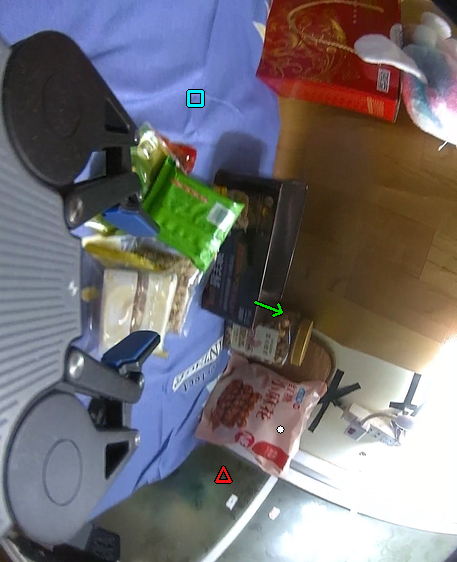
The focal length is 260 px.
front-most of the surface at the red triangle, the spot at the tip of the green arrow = spot at the tip of the green arrow
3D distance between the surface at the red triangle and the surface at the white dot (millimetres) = 261
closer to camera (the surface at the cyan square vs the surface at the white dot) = surface at the cyan square
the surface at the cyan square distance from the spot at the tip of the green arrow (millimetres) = 380
